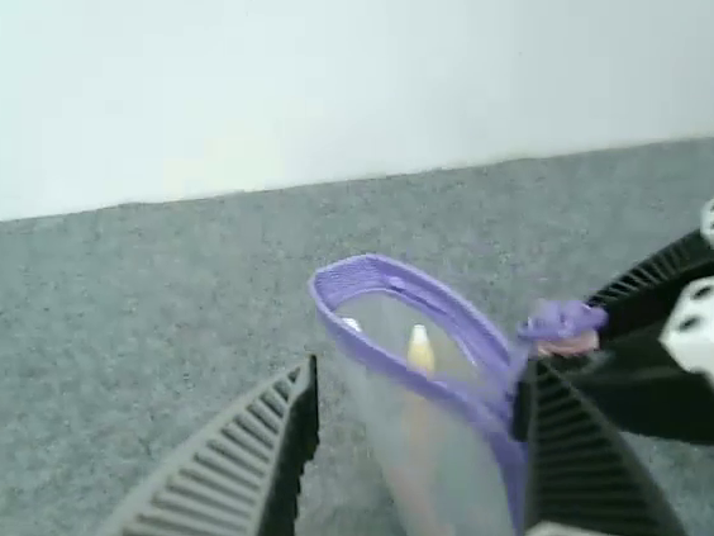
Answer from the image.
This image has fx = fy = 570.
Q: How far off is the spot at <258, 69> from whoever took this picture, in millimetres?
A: 514 mm
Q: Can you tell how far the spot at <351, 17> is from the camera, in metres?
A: 0.504 m
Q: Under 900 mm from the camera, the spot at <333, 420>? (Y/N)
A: Y
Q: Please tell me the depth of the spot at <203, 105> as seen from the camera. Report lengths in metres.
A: 0.523 m
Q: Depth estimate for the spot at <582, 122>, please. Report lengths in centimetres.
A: 63.7 cm
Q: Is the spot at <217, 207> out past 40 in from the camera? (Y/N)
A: N
